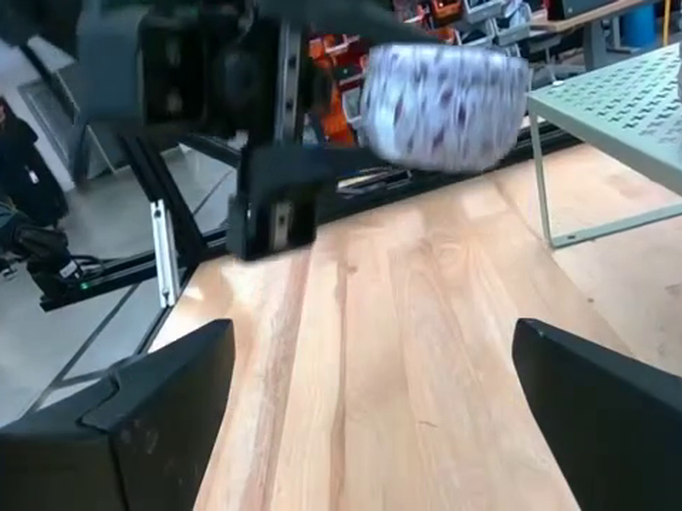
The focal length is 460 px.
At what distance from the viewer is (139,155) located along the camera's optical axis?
0.593 metres

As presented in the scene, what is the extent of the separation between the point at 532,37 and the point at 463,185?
1765 mm

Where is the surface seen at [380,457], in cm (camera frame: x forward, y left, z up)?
(28.0, -2.4, -12.3)

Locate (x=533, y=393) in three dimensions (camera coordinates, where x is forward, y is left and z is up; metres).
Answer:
(0.098, -0.041, -0.029)

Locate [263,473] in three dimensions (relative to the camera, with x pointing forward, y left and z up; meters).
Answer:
(0.298, 0.051, -0.143)

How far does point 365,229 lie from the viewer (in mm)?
582

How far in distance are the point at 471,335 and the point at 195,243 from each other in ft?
1.461

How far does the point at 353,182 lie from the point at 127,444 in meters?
0.667

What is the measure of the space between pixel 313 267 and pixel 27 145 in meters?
4.391

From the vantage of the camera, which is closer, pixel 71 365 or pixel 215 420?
pixel 215 420

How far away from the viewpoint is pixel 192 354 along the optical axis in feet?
0.275

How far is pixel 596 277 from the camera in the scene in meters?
0.358

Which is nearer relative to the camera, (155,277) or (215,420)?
(215,420)

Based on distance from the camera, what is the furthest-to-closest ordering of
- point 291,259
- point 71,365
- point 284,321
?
point 71,365, point 291,259, point 284,321

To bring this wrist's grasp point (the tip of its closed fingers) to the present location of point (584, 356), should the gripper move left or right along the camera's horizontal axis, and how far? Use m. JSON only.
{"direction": "right", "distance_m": 0.037}

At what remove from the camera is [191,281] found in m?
0.627

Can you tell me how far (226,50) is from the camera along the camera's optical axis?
21.0 centimetres

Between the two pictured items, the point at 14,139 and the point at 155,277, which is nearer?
the point at 155,277

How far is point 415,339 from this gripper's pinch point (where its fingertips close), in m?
0.265

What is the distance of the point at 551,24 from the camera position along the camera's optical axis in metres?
1.942

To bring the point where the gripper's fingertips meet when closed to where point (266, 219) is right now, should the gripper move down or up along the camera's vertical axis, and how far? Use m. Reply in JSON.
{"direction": "up", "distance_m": 0.038}

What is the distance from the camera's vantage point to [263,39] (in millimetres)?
210

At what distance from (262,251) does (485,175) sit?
17.42 inches

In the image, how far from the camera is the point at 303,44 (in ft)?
0.706

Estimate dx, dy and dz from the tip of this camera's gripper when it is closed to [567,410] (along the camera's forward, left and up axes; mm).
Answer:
(-22, -35, -10)

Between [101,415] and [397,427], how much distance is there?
26.0 cm

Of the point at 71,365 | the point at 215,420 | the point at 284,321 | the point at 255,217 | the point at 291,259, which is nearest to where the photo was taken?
the point at 215,420
